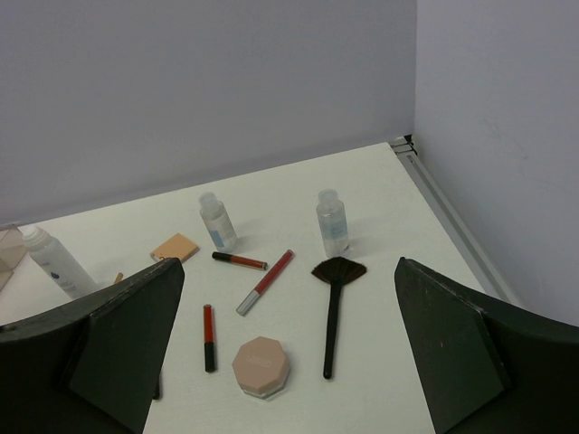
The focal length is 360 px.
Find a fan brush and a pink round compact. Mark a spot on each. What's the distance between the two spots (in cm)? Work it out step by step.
Fan brush: pixel (338, 271), depth ≈ 52.8 cm
Pink round compact: pixel (260, 363), depth ≈ 42.0 cm
Offset across the image ≈ 14.3 cm
Depth offset = 52.8 − 42.0 = 10.8 cm
Total distance = √(offset across the image² + depth offset²) = √(14.3² + 10.8²) = 17.9 cm
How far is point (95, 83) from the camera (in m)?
0.677
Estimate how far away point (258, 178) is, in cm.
77.7
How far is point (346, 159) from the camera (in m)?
0.761
